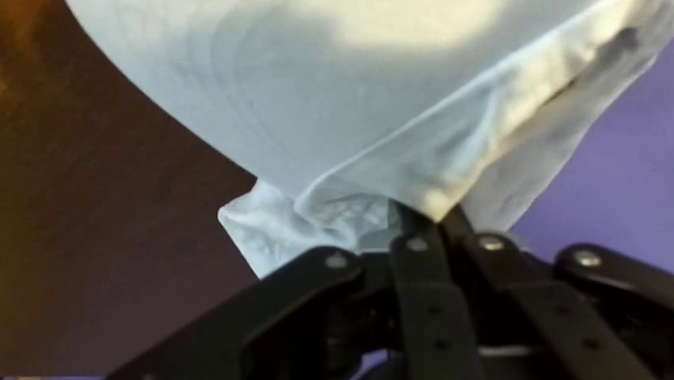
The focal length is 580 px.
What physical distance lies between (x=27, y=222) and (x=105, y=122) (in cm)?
7.5

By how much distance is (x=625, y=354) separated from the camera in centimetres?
9.2

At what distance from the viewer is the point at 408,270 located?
121 millimetres

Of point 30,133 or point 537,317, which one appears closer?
point 537,317

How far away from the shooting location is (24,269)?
280mm

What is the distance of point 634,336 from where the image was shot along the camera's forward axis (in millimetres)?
116

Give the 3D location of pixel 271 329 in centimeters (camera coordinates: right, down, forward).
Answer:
(-1.1, 2.4, 10.2)

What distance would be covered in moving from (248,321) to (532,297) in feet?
0.167

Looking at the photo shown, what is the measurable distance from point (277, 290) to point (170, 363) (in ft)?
0.086

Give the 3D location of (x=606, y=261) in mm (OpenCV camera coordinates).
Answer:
(55, 15, 123)

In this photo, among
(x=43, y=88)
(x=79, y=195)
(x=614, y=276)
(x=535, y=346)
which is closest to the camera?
(x=535, y=346)

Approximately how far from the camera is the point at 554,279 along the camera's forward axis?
0.417ft

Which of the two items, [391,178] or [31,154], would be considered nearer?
[391,178]

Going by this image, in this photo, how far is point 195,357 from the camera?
0.095m

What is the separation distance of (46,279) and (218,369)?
0.783 feet

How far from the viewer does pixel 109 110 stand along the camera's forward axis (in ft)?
0.678

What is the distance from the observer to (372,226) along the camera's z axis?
0.150 metres

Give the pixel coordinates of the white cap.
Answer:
(293, 14)
